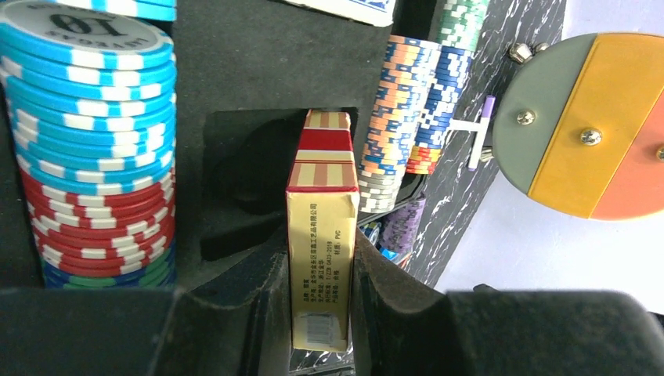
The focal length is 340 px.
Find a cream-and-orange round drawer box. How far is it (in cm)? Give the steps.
Position in the image: (579, 123)
Endpoints: (578, 37), (578, 216)
Apparent span = 216 - 37 = 179 px
Actual span ≈ 23.0 cm
Distance = focal length × actual span / apparent span = 340 × 23.0 / 179 = 43.7 cm
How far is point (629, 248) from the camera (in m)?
0.62
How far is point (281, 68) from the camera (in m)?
0.13
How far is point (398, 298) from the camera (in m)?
0.07
